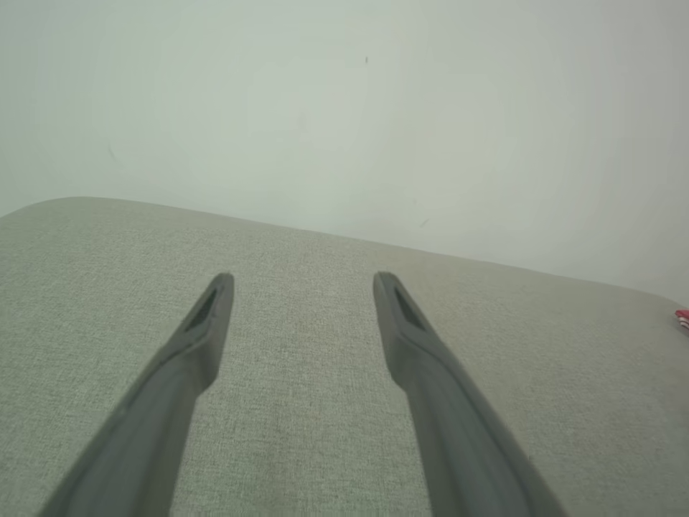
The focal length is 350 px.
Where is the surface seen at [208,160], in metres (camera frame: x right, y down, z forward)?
(-0.237, -0.173, 0.589)

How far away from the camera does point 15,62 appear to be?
0.47 metres

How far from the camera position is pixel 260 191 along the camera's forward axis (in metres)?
0.63

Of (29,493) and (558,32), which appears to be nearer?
(29,493)

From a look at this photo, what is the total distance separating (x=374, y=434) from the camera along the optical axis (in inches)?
8.61

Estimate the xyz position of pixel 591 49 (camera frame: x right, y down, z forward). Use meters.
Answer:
(0.397, -0.337, 0.600)

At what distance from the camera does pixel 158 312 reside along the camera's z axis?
25.6 centimetres

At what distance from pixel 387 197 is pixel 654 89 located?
48.5cm

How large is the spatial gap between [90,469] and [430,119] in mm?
655

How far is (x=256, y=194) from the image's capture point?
2.057 ft

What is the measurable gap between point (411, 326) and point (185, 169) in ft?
2.00

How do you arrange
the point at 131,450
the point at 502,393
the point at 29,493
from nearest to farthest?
the point at 131,450, the point at 29,493, the point at 502,393

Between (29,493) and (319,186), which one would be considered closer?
(29,493)

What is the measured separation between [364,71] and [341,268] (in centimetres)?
35.8

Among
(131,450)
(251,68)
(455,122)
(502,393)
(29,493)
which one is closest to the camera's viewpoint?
(131,450)

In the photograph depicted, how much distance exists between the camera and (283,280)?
33.6 cm

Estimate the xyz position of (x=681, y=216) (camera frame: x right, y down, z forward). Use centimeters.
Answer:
(68.5, -8.5, 76.0)

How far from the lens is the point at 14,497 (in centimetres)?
13.7

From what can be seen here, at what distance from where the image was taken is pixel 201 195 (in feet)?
2.01

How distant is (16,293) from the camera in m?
0.24

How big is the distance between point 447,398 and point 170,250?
341 millimetres

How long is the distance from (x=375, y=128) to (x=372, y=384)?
478 mm
